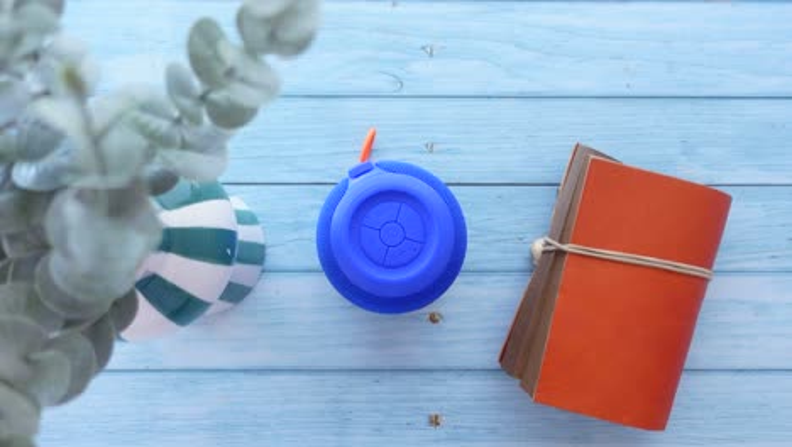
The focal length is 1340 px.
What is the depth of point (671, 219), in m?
0.752
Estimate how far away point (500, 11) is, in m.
0.824
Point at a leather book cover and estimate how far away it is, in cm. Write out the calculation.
Position in the image: (616, 302)
Edge pixels: (579, 410), (654, 173)
Size in pixels = √((654 - 579)² + (410 - 173)²) = 249 px
Physical size ≈ 14.0 cm
Depth = focal length · physical size / size in pixels = 1340 · 14.0 / 249 = 75.3 cm
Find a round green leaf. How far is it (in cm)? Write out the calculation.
Position in the image: (100, 241)
Edge pixels: (58, 309), (139, 183)
Size in pixels = √((139 - 58)² + (309 - 183)²) = 150 px
Physical size ≈ 5.8 cm
Depth = focal length · physical size / size in pixels = 1340 · 5.8 / 150 = 51.8 cm
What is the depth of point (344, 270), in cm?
76.0
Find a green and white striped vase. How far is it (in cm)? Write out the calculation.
Position in the image: (197, 259)
Edge pixels: (146, 339), (236, 197)
Size in pixels = √((236 - 146)² + (339 - 197)²) = 168 px
Physical size ≈ 8.5 cm
Depth = focal length · physical size / size in pixels = 1340 · 8.5 / 168 = 67.8 cm
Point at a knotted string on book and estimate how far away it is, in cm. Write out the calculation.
Position in the image: (618, 258)
Edge pixels: (533, 244), (711, 273)
Size in pixels = √((711 - 533)² + (273 - 244)²) = 180 px
Physical size ≈ 10.6 cm
Depth = focal length · physical size / size in pixels = 1340 · 10.6 / 180 = 78.9 cm
